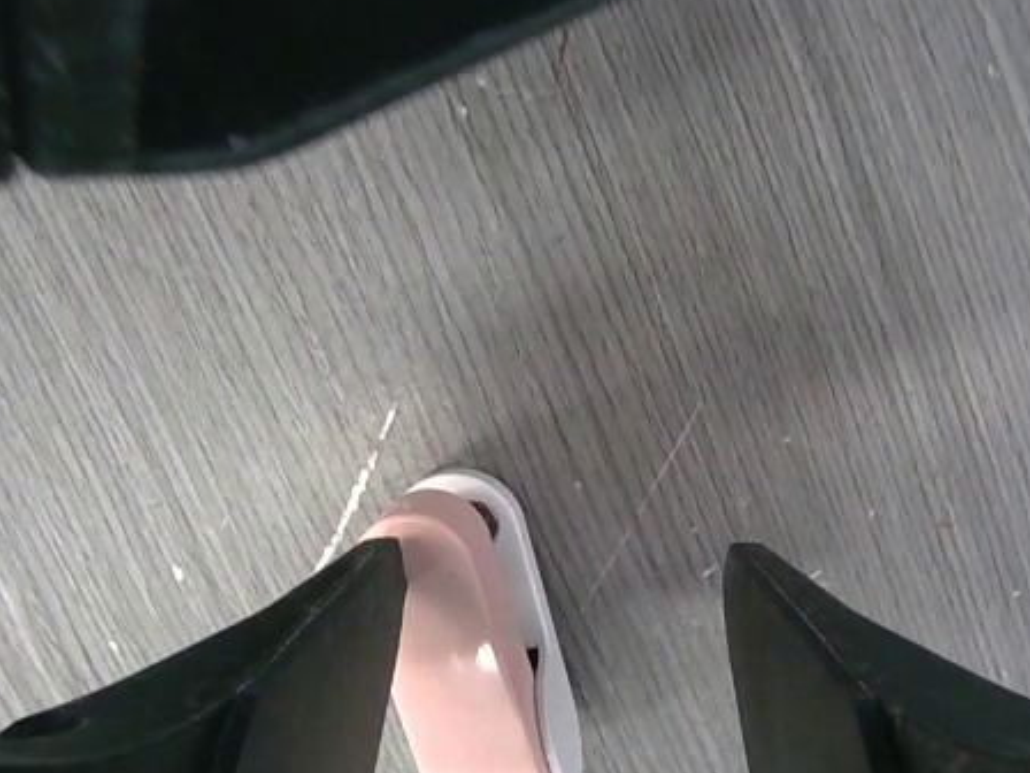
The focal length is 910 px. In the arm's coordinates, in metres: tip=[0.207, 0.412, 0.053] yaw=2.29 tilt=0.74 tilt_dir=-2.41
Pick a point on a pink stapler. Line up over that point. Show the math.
Pink stapler: pixel (481, 684)
Spot straight below the gripper: (565, 513)
Gap right in the picture ~ -0.015 m
Gap up in the picture ~ -0.024 m
Picture right, in the arm's axes = (cos(yaw), sin(yaw)) = (cos(2.29), sin(2.29)) = (-0.659, 0.752)
Picture up, in the arm's axes = (-sin(yaw), cos(yaw)) = (-0.752, -0.659)
Move = gap right * picture right + gap up * picture up = -0.015 * (-0.659, 0.752) + (-0.024) * (-0.752, -0.659) = (0.028, 0.005) m
Goal = tip + move = (0.207, 0.412) + (0.028, 0.005) = (0.235, 0.417) m
Distance to move = sqrt(0.028**2 + 0.005**2) = 0.028 m
Lined up before the move (within 0.02 m)? 0.028 >= 0.02, so no
